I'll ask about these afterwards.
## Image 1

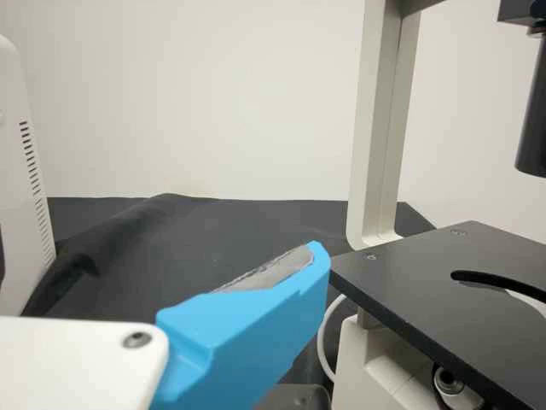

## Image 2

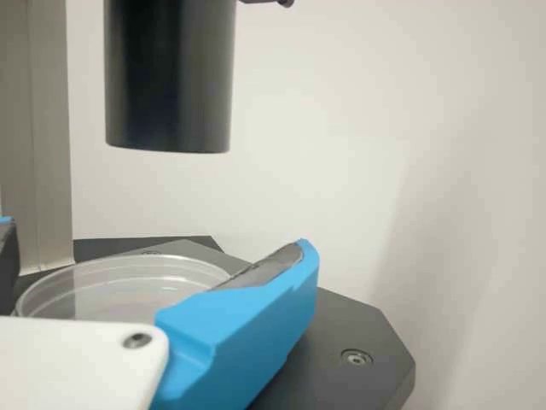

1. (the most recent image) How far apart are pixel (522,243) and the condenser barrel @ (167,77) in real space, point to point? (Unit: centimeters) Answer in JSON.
{"estimate_cm": 24.9}
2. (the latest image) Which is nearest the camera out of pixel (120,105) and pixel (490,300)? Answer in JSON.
{"estimate": "pixel (120,105)"}
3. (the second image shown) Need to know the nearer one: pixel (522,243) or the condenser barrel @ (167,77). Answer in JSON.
{"estimate": "condenser barrel @ (167,77)"}
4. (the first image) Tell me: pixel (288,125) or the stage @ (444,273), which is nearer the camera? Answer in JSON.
{"estimate": "stage @ (444,273)"}
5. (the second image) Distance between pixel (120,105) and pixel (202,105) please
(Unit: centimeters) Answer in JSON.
{"estimate_cm": 2.8}
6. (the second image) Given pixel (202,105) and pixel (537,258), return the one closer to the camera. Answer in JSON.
{"estimate": "pixel (202,105)"}
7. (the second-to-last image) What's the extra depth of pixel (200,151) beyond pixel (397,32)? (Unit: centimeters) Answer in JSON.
{"estimate_cm": 63.7}
